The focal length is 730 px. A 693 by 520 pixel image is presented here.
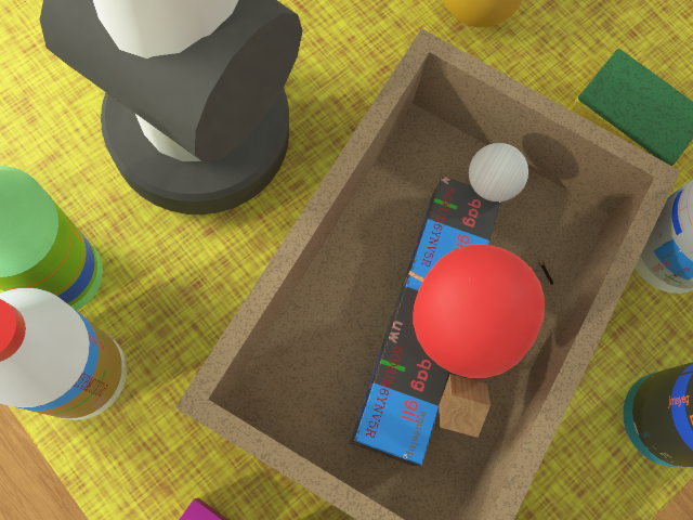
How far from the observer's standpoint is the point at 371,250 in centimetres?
53.1

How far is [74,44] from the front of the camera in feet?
1.313

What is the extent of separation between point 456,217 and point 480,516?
0.195 metres

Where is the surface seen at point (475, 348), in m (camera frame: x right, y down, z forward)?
(0.072, 0.049, 0.407)

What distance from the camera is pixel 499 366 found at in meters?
0.417

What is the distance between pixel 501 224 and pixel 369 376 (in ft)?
0.499

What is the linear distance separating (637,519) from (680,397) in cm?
10.9

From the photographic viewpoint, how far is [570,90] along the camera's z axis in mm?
585

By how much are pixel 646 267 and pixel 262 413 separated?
0.296 metres

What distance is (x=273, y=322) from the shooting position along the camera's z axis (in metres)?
0.507

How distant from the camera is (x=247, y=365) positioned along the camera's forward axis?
1.643ft

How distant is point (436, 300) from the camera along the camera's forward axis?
41.5 centimetres

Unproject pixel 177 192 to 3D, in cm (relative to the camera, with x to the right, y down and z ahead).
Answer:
(-11.6, -4.6, 49.8)

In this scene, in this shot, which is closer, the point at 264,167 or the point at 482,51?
the point at 264,167

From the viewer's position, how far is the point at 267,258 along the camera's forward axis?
0.526 meters

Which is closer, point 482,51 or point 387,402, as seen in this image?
point 387,402

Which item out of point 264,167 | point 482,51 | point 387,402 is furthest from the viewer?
point 482,51

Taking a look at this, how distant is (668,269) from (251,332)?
0.295 m

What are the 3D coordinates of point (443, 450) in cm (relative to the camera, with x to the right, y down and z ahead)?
(6.6, 12.9, 49.5)

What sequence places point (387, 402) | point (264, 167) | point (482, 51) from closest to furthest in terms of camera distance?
point (387, 402) < point (264, 167) < point (482, 51)

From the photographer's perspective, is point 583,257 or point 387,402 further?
point 583,257

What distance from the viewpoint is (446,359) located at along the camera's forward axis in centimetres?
42.1

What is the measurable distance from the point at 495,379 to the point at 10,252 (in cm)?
32.2
